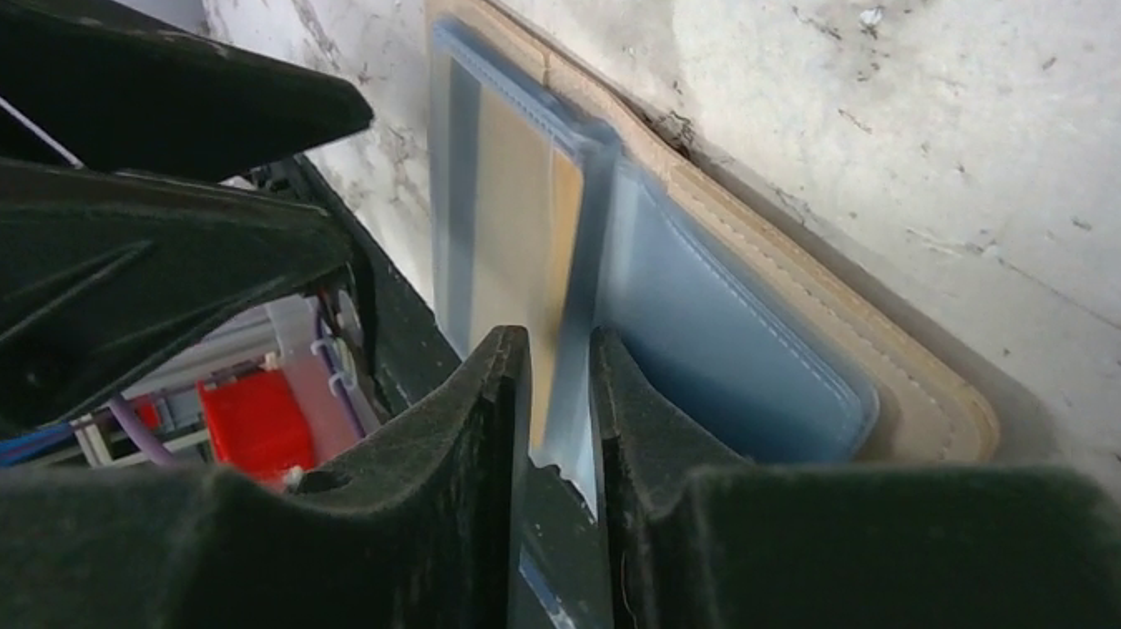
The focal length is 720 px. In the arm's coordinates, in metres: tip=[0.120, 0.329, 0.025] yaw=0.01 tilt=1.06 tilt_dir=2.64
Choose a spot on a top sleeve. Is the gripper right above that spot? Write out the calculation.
Top sleeve: at (513, 223)
Going straight down, the gripper lands at: (566, 340)
Gap right in the image ≈ -0.023 m
Gap up in the image ≈ 0.018 m
Image right, in the arm's axes = (cos(yaw), sin(yaw)) = (cos(0.01), sin(0.01)) = (1.000, 0.010)
Image up, in the arm's axes = (-sin(yaw), cos(yaw)) = (-0.010, 1.000)
Move = gap right × image right + gap up × image up = -0.023 × (1.000, 0.010) + 0.018 × (-0.010, 1.000) = (-0.023, 0.018) m
Goal = tip + move = (0.120, 0.329) + (-0.023, 0.018) = (0.097, 0.347) m
Length of the move = √((-0.023)² + 0.018²) = 0.029 m
Lined up (within 0.02 m)? 0.029 ≥ 0.02, so no
